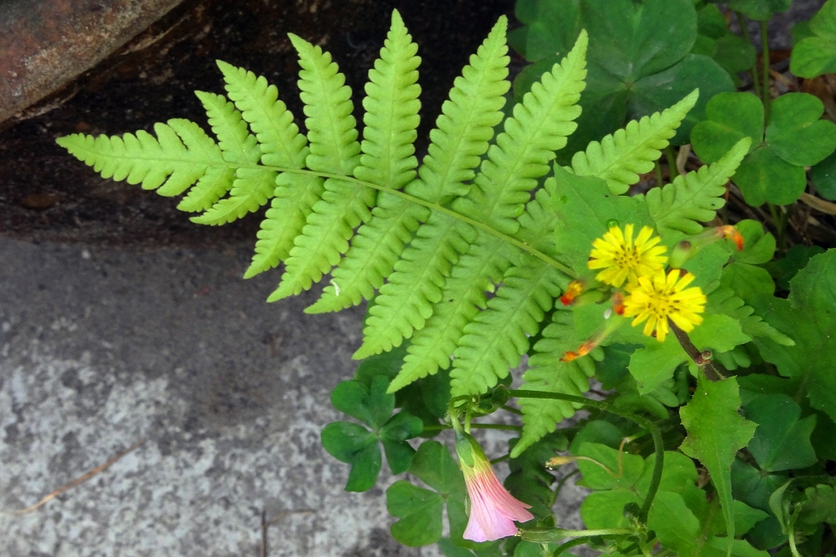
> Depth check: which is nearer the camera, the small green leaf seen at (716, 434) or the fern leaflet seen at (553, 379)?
The small green leaf.
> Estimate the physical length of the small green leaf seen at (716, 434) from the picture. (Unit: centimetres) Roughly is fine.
4 centimetres.
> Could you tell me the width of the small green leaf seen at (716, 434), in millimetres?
16 millimetres.
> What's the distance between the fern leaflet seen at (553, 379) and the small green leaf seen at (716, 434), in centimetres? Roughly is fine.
5 centimetres.
